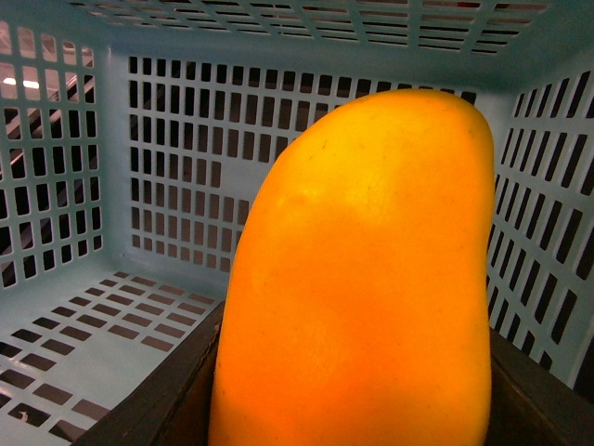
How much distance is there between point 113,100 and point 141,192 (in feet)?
0.267

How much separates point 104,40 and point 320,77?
0.577 ft

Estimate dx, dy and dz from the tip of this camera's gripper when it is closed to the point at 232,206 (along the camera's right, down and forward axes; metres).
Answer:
(-0.065, -0.041, 0.223)

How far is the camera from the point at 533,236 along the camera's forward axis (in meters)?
0.183

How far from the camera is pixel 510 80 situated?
0.218 meters

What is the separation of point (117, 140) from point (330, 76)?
7.72 inches

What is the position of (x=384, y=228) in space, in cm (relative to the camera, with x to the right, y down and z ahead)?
(1.5, 0.0, 6.5)

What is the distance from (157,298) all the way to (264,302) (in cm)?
28.6

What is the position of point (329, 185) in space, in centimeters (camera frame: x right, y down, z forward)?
(0.6, -0.8, 6.7)

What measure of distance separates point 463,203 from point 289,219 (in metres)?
0.032

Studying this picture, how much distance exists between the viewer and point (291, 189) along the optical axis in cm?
7.0

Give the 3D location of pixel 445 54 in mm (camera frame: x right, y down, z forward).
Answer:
(88, -104, 219)

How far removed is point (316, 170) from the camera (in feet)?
0.228

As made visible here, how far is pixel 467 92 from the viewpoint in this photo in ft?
0.787

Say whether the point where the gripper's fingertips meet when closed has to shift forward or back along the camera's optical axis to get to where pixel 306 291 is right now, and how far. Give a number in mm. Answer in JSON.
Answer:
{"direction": "back", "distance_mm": 34}

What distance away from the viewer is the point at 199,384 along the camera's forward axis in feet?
0.240

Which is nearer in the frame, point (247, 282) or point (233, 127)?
point (247, 282)

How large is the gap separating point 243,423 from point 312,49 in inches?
9.60

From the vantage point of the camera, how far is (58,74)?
27.1 cm

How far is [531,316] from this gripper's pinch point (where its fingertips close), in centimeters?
13.1

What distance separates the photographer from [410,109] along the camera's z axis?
0.071 metres

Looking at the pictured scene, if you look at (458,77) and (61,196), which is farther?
(61,196)

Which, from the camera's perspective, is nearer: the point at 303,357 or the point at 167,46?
the point at 303,357

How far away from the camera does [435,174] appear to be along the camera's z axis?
6.7cm

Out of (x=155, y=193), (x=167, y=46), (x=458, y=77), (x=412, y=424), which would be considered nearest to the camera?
(x=412, y=424)

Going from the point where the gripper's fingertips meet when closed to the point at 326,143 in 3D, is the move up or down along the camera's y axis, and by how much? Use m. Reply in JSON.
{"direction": "up", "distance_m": 0.039}

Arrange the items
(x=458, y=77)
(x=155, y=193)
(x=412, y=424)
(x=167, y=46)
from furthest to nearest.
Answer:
(x=155, y=193), (x=167, y=46), (x=458, y=77), (x=412, y=424)
